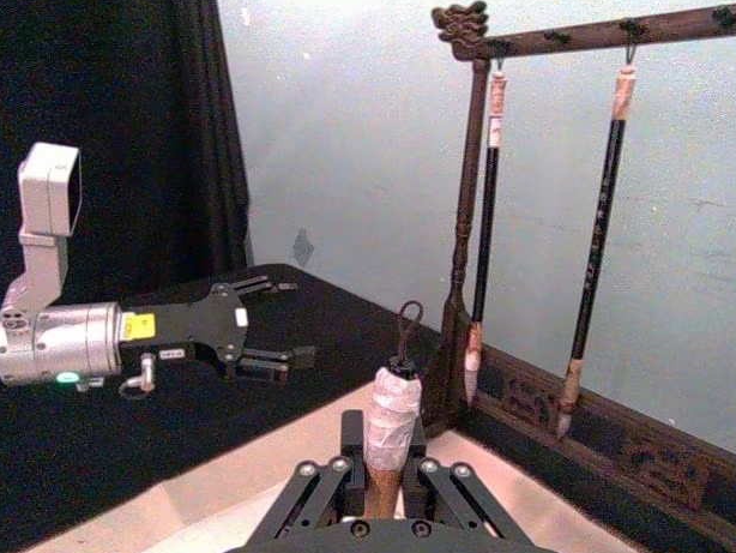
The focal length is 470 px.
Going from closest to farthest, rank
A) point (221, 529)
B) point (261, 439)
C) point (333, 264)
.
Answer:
point (221, 529), point (261, 439), point (333, 264)

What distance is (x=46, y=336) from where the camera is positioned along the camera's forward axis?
12.95 inches

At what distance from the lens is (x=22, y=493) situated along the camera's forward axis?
0.390 m

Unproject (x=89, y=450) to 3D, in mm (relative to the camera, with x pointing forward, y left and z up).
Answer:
(438, 263, -164)

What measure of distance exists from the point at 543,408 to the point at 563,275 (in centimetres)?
18.6

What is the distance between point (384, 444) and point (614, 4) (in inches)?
17.31

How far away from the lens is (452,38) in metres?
0.352

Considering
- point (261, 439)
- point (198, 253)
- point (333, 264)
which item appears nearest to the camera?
point (261, 439)

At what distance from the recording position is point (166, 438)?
17.80 inches

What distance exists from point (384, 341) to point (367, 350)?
0.111ft

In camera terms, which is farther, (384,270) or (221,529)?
(384,270)

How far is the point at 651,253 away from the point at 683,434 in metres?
0.193

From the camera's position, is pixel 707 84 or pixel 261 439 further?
pixel 261 439

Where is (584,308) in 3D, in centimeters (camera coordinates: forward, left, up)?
(30.8, -14.0, -2.1)

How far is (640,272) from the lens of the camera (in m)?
0.442

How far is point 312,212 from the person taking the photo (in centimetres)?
82.9

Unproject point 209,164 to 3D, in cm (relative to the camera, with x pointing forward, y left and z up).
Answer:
(93.7, 31.8, 22.4)

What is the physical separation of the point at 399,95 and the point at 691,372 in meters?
0.447

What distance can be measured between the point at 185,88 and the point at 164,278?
1.247 feet

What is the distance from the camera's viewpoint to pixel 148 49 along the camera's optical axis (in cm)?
84.4

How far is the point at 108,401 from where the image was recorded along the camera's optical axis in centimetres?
51.4

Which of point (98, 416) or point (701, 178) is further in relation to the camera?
point (98, 416)

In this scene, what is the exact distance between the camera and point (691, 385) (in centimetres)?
43.4
